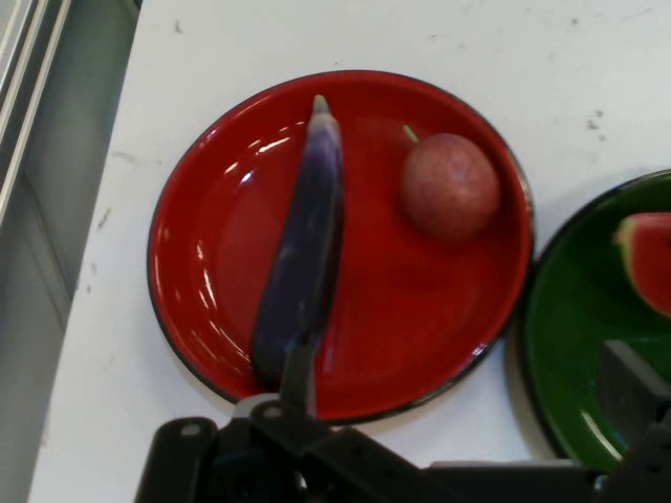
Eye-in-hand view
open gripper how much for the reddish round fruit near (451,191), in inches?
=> I'd estimate 2.5 inches.
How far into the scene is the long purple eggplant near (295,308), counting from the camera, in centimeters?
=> I'd estimate 37.2 centimeters.
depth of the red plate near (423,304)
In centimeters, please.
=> About 39.8 centimeters from the camera.
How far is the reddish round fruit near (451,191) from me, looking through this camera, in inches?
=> I'd say 14.4 inches.
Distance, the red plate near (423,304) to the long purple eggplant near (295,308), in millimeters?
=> Roughly 83 millimeters.
